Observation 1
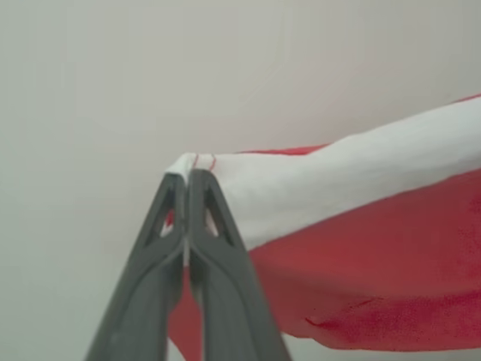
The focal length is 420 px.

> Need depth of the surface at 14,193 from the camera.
Depth: 28.1 cm.
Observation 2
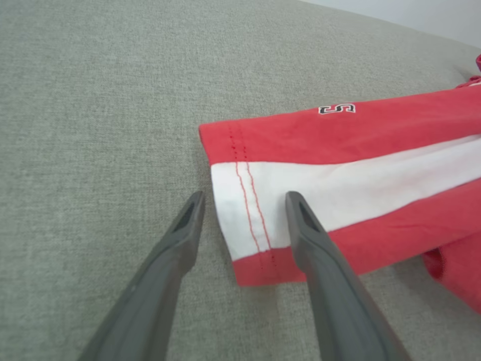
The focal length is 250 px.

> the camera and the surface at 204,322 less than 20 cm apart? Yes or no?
Yes.
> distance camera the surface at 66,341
The camera is 8.5 cm from the surface at 66,341.
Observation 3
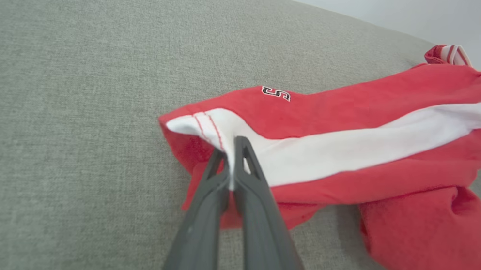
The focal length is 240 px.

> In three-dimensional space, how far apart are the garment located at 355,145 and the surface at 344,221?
It's about 4.9 cm.
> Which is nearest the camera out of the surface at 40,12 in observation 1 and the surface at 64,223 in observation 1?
The surface at 40,12 in observation 1 is closest.
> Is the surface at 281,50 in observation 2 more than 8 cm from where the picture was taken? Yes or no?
Yes.
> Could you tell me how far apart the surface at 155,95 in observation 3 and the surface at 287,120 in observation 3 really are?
The distance is about 8.3 cm.
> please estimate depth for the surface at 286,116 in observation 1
35.7 cm from the camera.
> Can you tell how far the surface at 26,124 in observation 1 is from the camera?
Somewhere near 26.8 cm.
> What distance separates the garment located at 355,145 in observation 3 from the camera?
13.6 cm, roughly.
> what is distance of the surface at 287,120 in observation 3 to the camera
That's 14.9 cm.
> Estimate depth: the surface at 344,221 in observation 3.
I'd estimate 15.1 cm.
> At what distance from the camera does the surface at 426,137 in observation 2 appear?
It's about 14.5 cm away.
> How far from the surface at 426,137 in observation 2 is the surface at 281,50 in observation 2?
Roughly 12.2 cm in a straight line.
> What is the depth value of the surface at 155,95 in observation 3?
The camera is 14.4 cm from the surface at 155,95 in observation 3.
